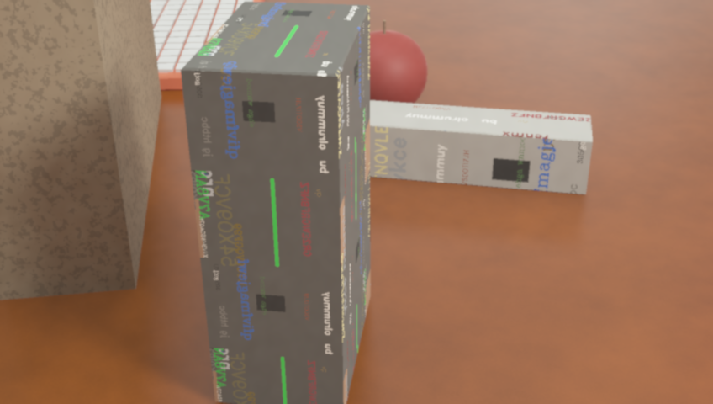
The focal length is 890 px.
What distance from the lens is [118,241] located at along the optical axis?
1.609 feet

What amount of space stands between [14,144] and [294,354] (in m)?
0.185

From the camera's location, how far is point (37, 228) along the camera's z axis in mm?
480

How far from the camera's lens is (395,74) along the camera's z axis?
0.691m

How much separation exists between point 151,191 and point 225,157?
0.270 meters

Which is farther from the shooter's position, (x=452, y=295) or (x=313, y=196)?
(x=452, y=295)

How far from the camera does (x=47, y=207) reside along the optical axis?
1.558ft

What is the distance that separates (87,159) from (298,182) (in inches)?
6.27

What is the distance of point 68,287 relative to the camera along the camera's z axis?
499 millimetres

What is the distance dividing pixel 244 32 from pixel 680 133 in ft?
1.419

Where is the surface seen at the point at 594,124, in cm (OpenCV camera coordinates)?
(18.9, -6.1, 70.9)

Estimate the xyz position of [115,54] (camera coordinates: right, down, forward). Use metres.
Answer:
(-0.133, -0.082, 0.493)

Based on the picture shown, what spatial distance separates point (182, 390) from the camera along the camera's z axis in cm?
42.8

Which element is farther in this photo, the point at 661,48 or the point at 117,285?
the point at 661,48

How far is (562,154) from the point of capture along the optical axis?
1.942 feet

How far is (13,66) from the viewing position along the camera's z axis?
0.437m

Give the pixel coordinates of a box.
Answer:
(282, 198)

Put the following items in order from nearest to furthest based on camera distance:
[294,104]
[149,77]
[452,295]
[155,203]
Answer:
[294,104] < [452,295] < [155,203] < [149,77]
